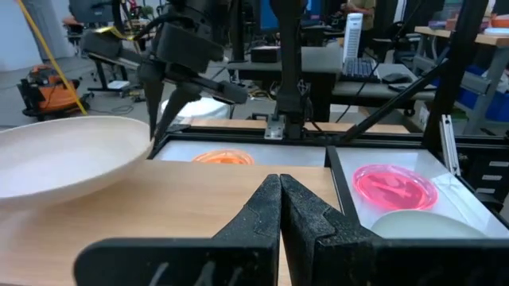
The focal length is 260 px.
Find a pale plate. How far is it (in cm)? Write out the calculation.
Location: (403, 223)
Edge pixels: (374, 224), (465, 224)
Span in pixels = 465 - 374 = 91 px
Real span ≈ 14.3 cm
Distance from the camera = focal length · real span / span in pixels = 260 · 14.3 / 91 = 40.9 cm
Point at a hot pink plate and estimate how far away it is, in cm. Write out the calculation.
Location: (391, 186)
Edge pixels: (355, 187), (435, 187)
Span in pixels = 435 - 355 = 80 px
Real span ≈ 16.0 cm
Distance from the camera = focal length · real span / span in pixels = 260 · 16.0 / 80 = 52.0 cm
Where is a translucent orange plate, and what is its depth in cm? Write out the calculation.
Location: (227, 155)
Edge pixels: (199, 155), (251, 157)
Span in pixels = √((251 - 199)² + (157 - 155)²) = 52 px
Real span ≈ 13.6 cm
Distance from the camera = focal length · real span / span in pixels = 260 · 13.6 / 52 = 68.0 cm
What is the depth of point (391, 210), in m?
0.481
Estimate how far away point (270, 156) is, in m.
0.671
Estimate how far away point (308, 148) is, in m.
0.706
